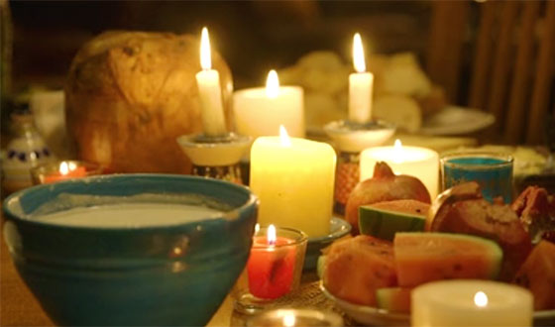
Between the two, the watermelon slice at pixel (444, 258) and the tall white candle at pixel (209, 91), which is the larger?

The tall white candle.

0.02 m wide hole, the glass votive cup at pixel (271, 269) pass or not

No.

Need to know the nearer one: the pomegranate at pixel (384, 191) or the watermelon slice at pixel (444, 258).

The watermelon slice.

